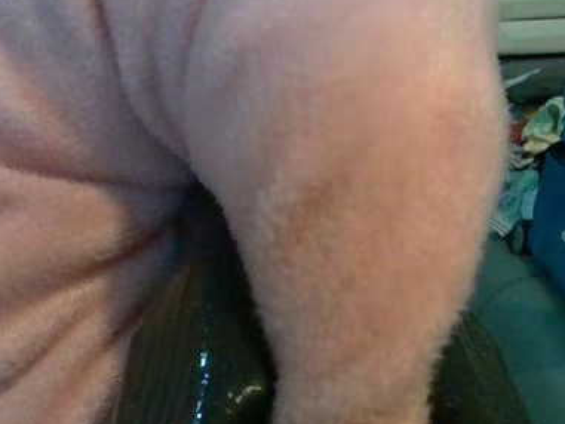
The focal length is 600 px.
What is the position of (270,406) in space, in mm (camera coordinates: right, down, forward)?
(-1, 19, 62)

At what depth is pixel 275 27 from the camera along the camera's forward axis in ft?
0.200

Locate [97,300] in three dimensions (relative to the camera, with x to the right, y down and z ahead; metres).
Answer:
(-0.027, 0.013, 0.088)

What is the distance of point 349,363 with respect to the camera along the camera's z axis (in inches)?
2.30

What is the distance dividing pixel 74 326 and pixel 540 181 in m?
1.053

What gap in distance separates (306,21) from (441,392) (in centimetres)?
3.9

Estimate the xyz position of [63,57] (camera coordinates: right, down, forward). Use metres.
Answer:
(-0.030, -0.021, 0.079)

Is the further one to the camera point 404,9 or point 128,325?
point 128,325

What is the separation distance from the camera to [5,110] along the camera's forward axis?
0.267 ft

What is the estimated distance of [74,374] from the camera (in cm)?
8.6

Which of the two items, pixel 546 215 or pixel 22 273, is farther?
pixel 546 215

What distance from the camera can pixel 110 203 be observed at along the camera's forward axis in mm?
87

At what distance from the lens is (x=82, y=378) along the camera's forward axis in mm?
87

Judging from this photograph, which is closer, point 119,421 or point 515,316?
point 119,421

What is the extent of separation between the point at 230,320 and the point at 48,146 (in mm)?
40

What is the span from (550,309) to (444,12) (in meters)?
0.993

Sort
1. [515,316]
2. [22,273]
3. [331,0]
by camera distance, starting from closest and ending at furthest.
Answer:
[331,0] < [22,273] < [515,316]

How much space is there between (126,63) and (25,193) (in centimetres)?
2.5

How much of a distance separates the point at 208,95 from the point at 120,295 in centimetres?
3.7

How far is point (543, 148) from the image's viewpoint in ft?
3.983

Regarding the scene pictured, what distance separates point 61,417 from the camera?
8.5 cm

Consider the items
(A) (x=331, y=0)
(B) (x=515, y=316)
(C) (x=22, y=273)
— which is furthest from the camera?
(B) (x=515, y=316)

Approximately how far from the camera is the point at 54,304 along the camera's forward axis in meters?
0.086
